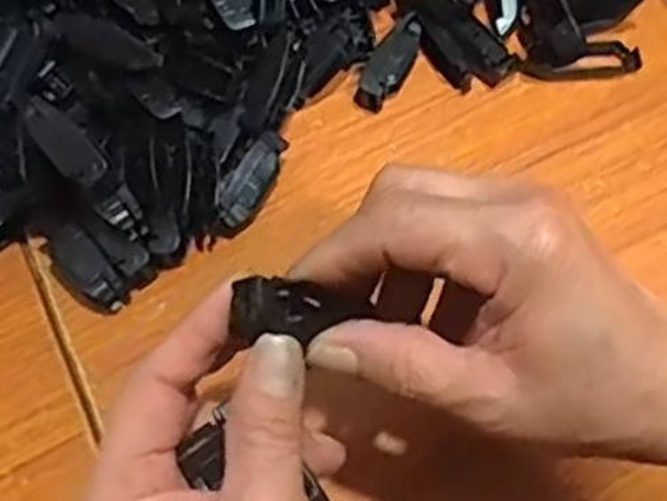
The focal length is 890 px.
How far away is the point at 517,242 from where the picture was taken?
0.253 m

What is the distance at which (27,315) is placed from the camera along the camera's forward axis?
404 millimetres

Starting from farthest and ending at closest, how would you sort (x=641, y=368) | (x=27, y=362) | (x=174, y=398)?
(x=27, y=362)
(x=174, y=398)
(x=641, y=368)

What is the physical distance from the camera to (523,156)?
0.416 metres

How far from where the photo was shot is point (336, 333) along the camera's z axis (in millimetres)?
282

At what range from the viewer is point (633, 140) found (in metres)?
0.418

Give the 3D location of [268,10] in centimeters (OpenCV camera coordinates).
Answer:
(-3.1, -11.4, 42.6)

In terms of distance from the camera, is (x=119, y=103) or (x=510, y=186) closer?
(x=510, y=186)

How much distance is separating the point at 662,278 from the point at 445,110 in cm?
13.1

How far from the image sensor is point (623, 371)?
0.253m

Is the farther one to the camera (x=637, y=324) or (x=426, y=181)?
(x=426, y=181)

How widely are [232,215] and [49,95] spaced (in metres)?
0.096

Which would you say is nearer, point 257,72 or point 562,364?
point 562,364

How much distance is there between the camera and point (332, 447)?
0.306 meters

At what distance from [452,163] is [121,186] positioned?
0.150 m

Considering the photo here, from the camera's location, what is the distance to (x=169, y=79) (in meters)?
0.415

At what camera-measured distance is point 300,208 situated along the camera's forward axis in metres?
0.417

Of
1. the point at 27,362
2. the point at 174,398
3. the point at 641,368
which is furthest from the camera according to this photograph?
the point at 27,362

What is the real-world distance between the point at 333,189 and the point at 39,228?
134 mm

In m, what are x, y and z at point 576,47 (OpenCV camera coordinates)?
(0.118, -0.099, 0.426)

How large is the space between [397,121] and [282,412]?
201mm

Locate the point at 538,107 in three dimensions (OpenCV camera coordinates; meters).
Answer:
(0.100, -0.070, 0.428)

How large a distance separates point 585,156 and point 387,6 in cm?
13.2
